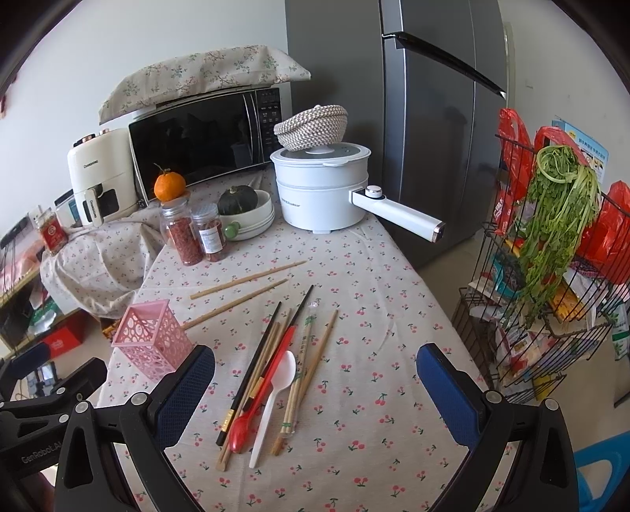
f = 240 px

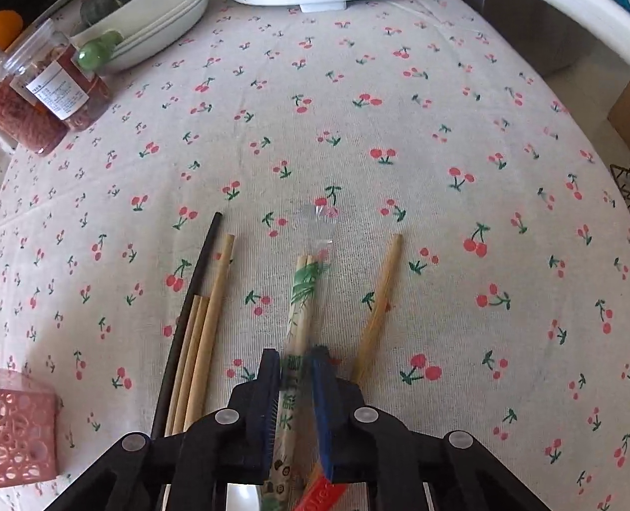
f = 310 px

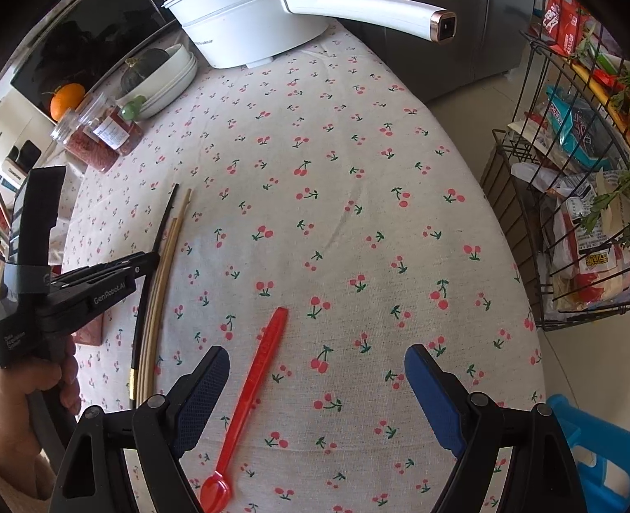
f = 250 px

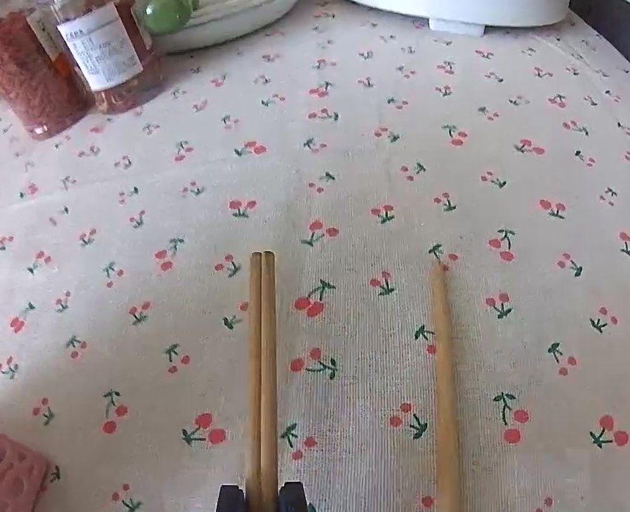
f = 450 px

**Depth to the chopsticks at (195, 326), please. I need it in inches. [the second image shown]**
approx. 5.2 inches

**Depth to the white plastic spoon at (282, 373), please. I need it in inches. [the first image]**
approx. 11.5 inches

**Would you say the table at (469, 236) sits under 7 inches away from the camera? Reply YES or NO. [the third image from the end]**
YES

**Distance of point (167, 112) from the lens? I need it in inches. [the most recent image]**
approx. 11.0 inches

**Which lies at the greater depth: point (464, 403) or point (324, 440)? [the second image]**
point (464, 403)

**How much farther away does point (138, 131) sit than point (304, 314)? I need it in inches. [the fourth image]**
approx. 3.9 inches

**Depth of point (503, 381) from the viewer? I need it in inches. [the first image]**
approx. 12.5 inches

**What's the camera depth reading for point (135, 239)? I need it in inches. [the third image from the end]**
approx. 6.4 inches

